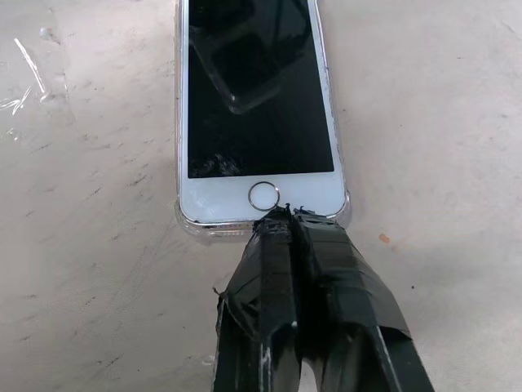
To grasp the home button at pixel (263,193), what opening width is needed?
=> 0.010 metres
How far does the home button at pixel (263,193) sit from the white smartphone at pixel (258,150)?
=> 0.017 metres
